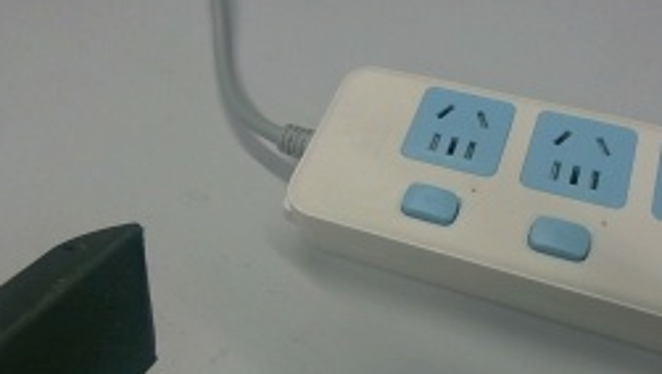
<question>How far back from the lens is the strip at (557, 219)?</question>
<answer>The camera is 174 mm from the strip at (557, 219).</answer>
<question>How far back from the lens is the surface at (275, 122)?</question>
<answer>The camera is 257 mm from the surface at (275, 122).</answer>
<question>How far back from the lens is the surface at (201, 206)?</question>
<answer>The camera is 238 mm from the surface at (201, 206).</answer>
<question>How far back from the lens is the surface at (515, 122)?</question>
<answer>The camera is 200 mm from the surface at (515, 122).</answer>
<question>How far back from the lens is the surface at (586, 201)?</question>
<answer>The camera is 178 mm from the surface at (586, 201).</answer>
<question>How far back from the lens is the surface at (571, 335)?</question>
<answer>The camera is 184 mm from the surface at (571, 335).</answer>
